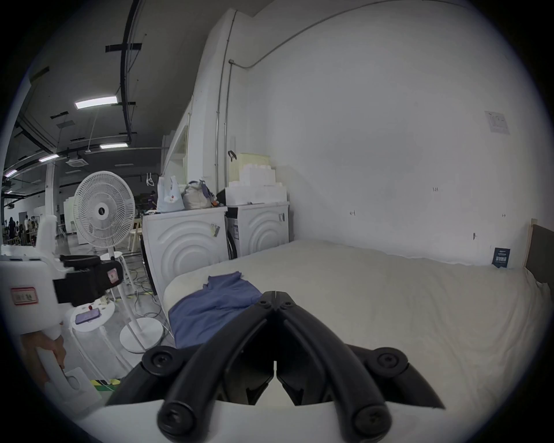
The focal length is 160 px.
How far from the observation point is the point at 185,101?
340.7 centimetres

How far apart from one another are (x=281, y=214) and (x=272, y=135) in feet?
3.337

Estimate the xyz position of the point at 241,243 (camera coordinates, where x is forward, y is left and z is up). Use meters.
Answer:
(1.221, 0.270, -0.164)

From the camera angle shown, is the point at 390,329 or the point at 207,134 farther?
the point at 207,134

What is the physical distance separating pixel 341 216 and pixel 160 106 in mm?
5696

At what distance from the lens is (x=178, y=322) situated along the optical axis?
469 millimetres

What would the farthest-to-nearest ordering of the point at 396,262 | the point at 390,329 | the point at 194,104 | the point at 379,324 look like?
1. the point at 194,104
2. the point at 396,262
3. the point at 379,324
4. the point at 390,329

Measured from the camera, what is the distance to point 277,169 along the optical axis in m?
1.808

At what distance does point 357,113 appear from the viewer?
3.430 feet

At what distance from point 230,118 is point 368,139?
181.7cm

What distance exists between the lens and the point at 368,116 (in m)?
0.984

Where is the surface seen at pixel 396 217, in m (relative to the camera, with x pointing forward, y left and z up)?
(0.965, -0.848, 0.033)

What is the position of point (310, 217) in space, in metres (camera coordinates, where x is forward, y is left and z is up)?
(1.552, -0.315, 0.042)

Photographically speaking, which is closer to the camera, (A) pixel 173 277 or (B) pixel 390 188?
(A) pixel 173 277

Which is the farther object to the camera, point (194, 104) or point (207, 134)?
point (194, 104)

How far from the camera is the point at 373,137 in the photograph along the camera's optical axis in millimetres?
1002

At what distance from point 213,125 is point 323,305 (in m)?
2.254

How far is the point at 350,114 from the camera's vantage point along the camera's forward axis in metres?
1.087

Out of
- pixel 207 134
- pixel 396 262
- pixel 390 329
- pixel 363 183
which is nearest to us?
pixel 390 329

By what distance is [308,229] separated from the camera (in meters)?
1.571

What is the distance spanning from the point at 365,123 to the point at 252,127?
1.578 meters

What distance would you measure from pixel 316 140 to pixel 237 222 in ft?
3.363

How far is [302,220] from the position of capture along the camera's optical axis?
5.306 feet
